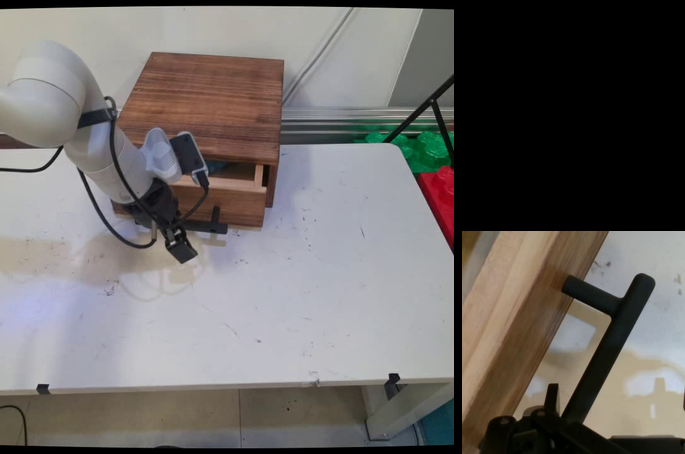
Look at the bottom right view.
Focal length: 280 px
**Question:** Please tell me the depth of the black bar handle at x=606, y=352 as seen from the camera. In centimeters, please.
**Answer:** around 17.4 centimeters

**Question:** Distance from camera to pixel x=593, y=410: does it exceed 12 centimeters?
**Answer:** yes

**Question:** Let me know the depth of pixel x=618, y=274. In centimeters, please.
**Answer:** around 25.9 centimeters

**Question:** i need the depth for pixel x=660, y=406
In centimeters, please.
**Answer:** around 24.3 centimeters

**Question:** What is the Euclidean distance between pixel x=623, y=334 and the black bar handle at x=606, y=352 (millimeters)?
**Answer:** around 15 millimeters

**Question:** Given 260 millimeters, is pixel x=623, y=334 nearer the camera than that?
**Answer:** yes

